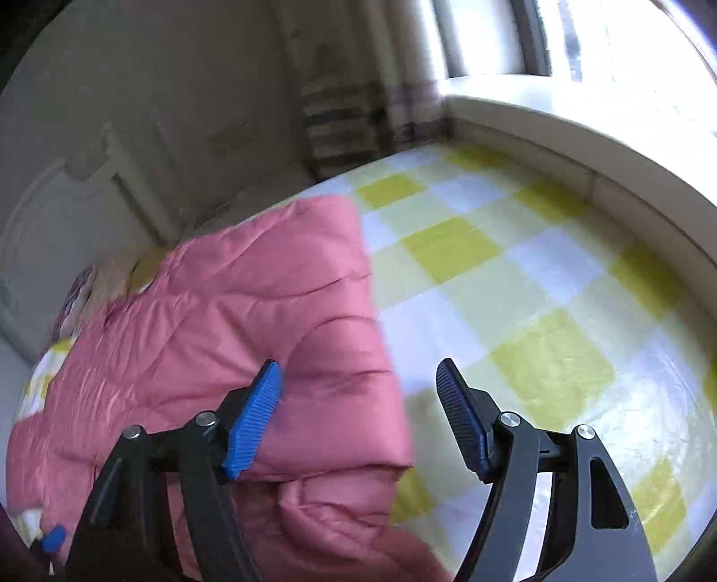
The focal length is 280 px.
Where along the depth axis is the spot at [435, 434], counting from the camera? Round it.
roughly 4 in
How far does the camera sit from the spot at [351, 223]? Round it.
roughly 8 in
Depth of the spot at [551, 184] from the viewer? Round it.
roughly 8 in
